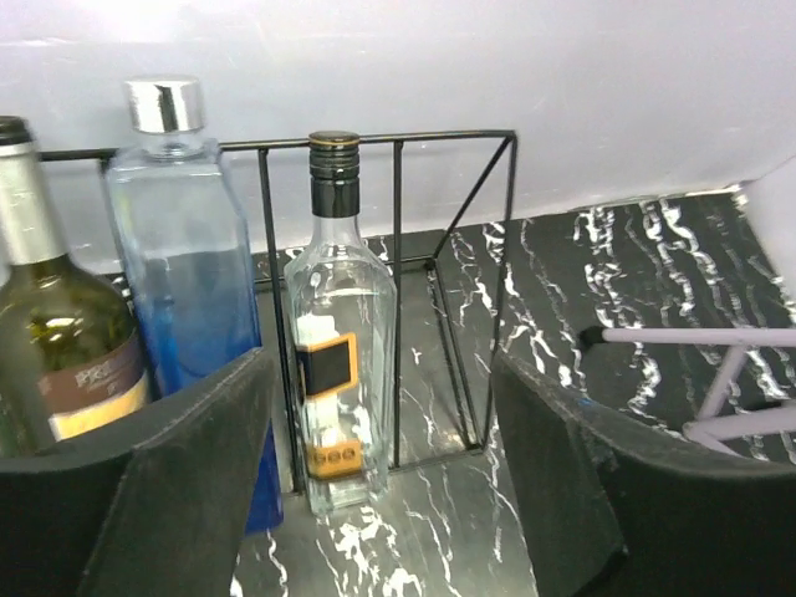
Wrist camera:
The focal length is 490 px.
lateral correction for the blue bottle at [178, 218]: left: 99 millimeters
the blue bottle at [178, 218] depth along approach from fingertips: 98 millimeters
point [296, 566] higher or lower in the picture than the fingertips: lower
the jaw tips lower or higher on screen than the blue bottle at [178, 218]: lower
